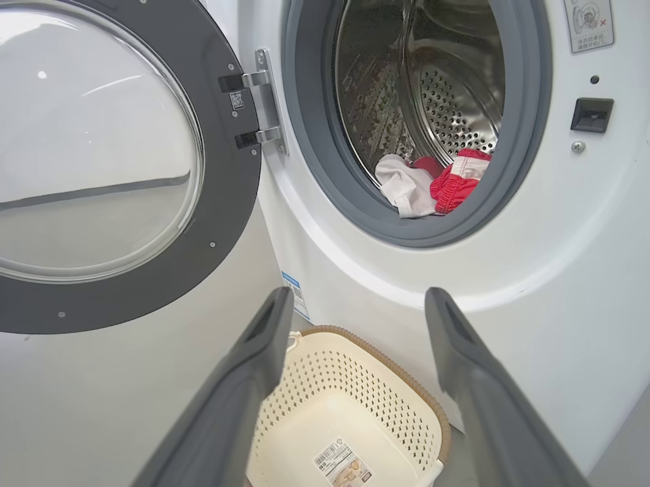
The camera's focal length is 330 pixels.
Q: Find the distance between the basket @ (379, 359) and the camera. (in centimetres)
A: 47
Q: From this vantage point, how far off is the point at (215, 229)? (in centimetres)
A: 54
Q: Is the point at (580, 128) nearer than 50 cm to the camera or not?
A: Yes.
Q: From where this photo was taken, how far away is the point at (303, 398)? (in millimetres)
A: 573
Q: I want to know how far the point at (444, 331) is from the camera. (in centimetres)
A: 8
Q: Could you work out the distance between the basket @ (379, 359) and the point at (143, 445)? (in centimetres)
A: 45
